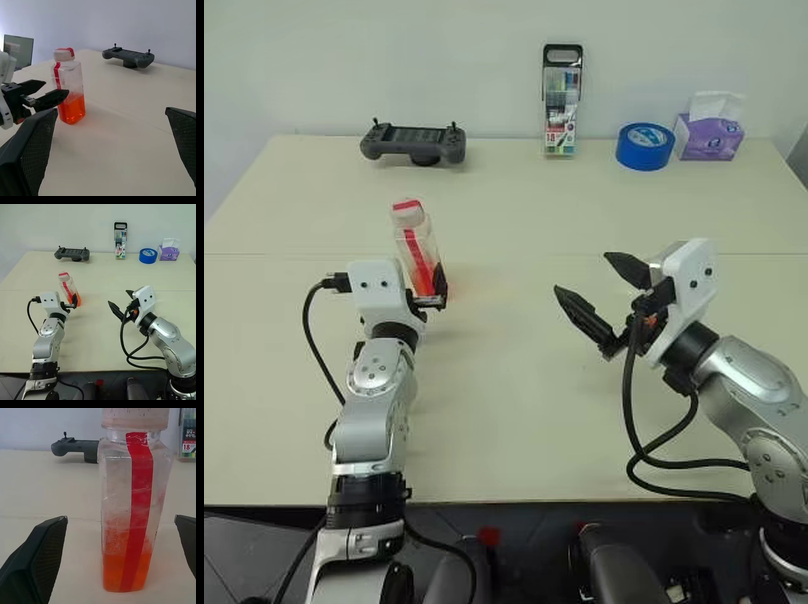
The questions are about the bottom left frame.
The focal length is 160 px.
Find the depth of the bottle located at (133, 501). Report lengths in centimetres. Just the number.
10.1
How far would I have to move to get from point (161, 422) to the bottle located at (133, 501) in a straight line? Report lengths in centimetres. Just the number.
4.8
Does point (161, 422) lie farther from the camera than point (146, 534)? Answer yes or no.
no
